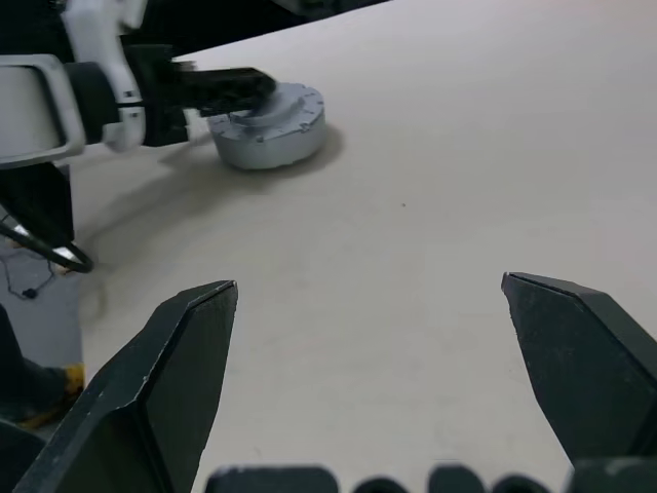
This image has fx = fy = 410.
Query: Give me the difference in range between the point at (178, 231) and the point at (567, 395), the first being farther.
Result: By about 222 mm.
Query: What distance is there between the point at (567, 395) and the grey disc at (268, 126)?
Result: Around 275 mm.
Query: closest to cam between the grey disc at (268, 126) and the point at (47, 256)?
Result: The point at (47, 256) is closest.
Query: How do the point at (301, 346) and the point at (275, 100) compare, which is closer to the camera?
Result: The point at (301, 346) sits closer.
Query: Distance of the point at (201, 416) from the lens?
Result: 77 mm.
